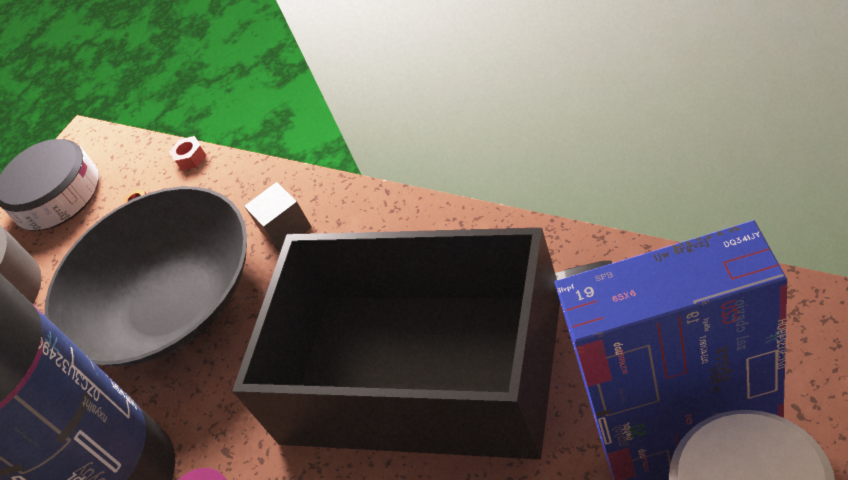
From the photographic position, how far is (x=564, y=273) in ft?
2.034

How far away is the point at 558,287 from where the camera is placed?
0.404 metres

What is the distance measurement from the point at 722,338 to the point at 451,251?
0.226m

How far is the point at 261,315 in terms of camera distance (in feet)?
1.916

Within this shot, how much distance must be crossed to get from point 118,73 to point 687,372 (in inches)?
95.06

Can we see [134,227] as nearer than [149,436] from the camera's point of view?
No

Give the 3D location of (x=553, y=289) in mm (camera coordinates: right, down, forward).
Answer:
(83, 32, 594)

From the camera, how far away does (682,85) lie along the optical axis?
3.079ft

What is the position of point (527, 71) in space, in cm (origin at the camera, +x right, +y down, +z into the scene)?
(11.5, -18.8, 103.0)

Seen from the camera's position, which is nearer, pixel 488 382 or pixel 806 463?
pixel 806 463

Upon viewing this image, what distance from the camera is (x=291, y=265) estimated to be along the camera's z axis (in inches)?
24.30

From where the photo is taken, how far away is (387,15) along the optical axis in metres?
1.067

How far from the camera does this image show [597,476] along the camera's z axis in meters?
0.531

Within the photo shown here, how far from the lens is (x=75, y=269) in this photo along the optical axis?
72.0 cm

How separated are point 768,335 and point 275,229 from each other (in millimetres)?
399

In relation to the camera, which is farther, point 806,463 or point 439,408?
point 439,408

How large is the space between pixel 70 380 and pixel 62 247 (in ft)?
0.981

